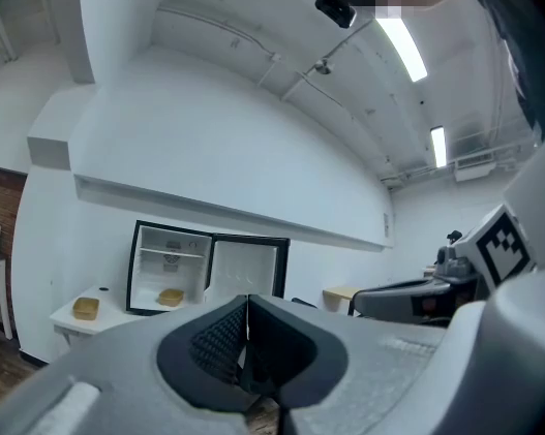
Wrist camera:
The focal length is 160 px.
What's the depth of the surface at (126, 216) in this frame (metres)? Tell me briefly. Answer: Around 0.8 metres.
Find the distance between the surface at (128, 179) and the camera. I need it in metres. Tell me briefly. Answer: Somewhere near 0.8 metres.
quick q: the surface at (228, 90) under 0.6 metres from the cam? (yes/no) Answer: no
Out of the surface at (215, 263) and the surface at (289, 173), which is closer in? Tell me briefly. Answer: The surface at (215, 263) is the nearer one.
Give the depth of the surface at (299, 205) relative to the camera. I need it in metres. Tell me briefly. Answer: It's about 1.6 metres away.
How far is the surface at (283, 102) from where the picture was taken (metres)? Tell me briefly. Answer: I'd estimate 1.8 metres.
